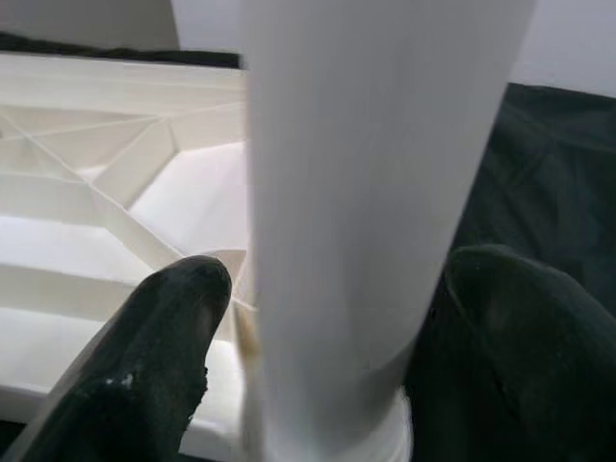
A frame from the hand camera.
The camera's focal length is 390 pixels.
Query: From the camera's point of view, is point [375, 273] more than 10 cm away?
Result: no
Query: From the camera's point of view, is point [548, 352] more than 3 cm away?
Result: yes
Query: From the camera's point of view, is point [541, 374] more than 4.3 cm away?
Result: yes
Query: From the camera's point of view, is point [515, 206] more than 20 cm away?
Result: yes
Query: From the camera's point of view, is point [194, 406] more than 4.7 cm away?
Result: yes
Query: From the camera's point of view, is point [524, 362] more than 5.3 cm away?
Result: yes
